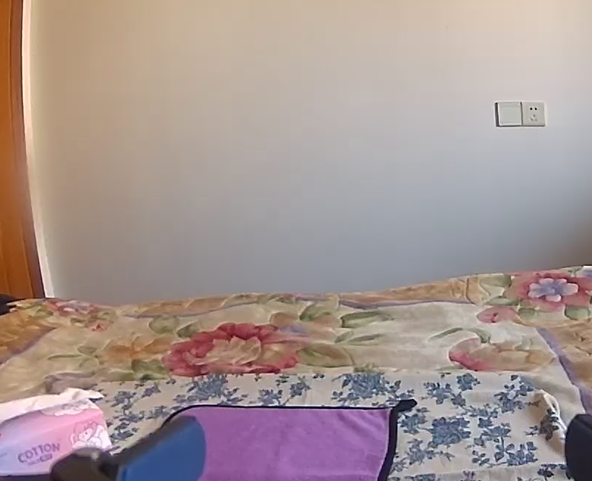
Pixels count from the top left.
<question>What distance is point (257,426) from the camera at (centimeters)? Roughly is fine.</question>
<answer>63cm.</answer>
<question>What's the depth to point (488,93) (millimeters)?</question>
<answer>1767mm.</answer>
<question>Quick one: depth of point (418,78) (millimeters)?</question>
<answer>1815mm.</answer>
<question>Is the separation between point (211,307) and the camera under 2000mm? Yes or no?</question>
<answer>Yes.</answer>
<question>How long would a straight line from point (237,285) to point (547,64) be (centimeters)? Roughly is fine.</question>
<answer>140cm.</answer>
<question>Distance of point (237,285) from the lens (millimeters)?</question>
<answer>2073mm.</answer>
